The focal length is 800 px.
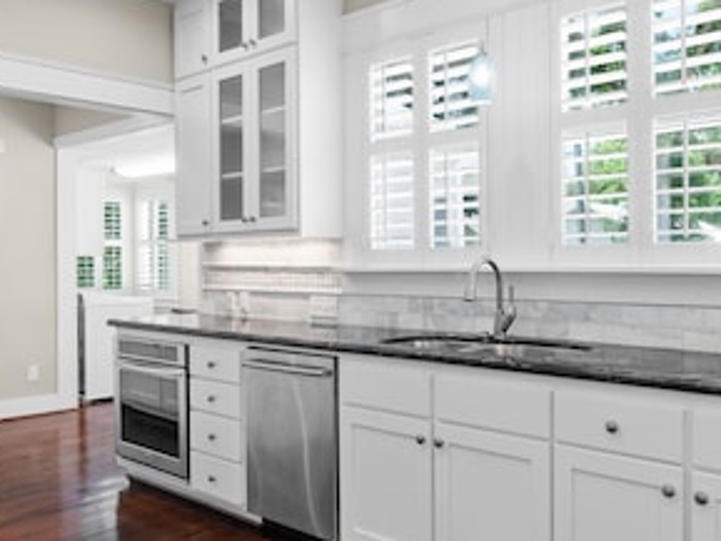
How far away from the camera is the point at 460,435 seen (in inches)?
105

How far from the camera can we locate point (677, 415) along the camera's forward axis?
2.13m

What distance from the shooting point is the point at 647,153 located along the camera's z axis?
2.81 m

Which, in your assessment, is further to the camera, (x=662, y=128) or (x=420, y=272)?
(x=420, y=272)

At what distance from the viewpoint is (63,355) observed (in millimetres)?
6494

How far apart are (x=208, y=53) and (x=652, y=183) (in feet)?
8.48

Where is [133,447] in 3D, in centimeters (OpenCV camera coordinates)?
(-117, 92, 422)

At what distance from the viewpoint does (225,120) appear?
4.30 m

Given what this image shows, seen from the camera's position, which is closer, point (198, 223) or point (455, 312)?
point (455, 312)

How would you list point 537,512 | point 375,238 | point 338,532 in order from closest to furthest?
point 537,512 → point 338,532 → point 375,238

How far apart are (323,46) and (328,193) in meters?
0.72

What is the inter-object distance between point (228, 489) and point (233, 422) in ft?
1.04

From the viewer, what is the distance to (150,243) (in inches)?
323

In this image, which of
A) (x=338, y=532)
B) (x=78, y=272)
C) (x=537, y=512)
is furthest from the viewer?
(x=78, y=272)

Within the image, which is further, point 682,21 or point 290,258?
point 290,258

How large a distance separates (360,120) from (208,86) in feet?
3.36

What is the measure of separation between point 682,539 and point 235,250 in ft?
10.3

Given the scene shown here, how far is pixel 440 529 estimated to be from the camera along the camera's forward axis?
2.76 meters

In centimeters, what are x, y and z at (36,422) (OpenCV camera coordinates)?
(-238, 112, 603)

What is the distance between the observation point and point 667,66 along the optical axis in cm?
275

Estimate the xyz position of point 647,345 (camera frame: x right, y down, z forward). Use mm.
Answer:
(1051, 273, 2860)

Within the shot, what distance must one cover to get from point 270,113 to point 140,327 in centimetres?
128

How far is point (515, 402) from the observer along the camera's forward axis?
2502 mm
